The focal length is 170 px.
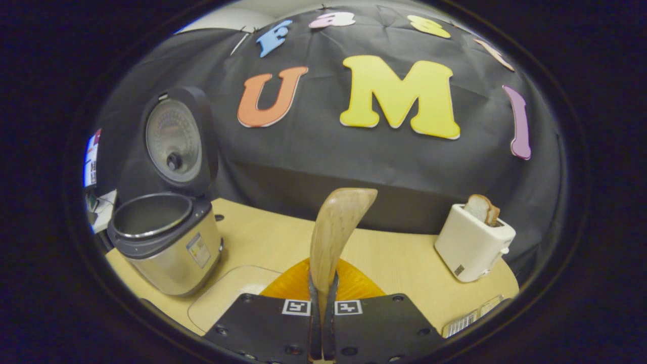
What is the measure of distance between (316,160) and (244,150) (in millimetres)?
325

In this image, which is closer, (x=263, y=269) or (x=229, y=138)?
(x=263, y=269)

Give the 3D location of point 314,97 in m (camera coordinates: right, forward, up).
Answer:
(-0.021, 0.458, 0.376)

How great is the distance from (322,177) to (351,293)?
1.490ft

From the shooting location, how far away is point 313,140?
1.622ft

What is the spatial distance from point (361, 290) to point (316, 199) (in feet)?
1.558

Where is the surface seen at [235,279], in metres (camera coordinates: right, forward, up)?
(-0.167, 0.257, -0.183)

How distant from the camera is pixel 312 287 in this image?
91mm

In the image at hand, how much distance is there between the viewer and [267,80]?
50.5 centimetres

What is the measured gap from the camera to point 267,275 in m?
0.289

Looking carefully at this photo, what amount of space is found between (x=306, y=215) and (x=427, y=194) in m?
0.410

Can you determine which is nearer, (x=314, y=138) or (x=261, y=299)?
(x=261, y=299)

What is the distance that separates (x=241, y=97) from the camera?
563mm

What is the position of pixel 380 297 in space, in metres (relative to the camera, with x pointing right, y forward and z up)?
(0.032, 0.070, -0.061)

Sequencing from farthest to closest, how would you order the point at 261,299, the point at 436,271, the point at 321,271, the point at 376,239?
the point at 376,239, the point at 436,271, the point at 321,271, the point at 261,299

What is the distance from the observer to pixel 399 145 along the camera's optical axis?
1.320 ft

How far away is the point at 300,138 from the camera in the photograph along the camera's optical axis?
50.8cm

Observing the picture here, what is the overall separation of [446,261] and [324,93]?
2.166 feet

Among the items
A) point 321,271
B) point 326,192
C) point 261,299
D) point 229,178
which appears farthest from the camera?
point 229,178

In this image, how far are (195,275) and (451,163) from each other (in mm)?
649

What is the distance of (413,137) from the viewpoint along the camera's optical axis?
0.379 meters

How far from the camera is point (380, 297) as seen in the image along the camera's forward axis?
7.0 cm

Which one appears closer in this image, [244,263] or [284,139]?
[244,263]
